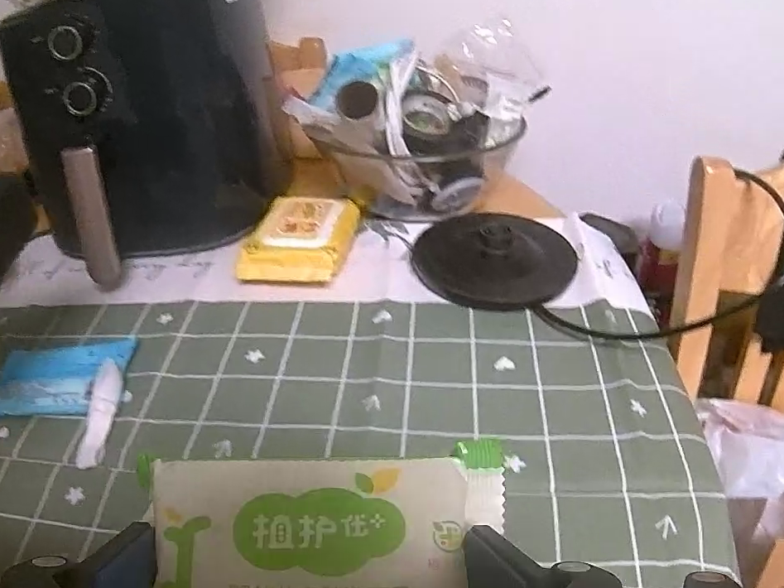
Looking at a see-through print of this image from the printed side, is the blue packet near (x=61, y=379) to the left or right of the yellow wipes pack?
left
Which sits closer to the frame's left border: the black air fryer or the yellow wipes pack?
the black air fryer
Would the yellow wipes pack have a smaller row number than the blue packet near (x=61, y=379) in an image array where row 0 is the top?
yes
Suppose the image is mirrored top-to-bottom; is the yellow wipes pack then positioned lower in it than the blue packet near (x=61, y=379)?
yes
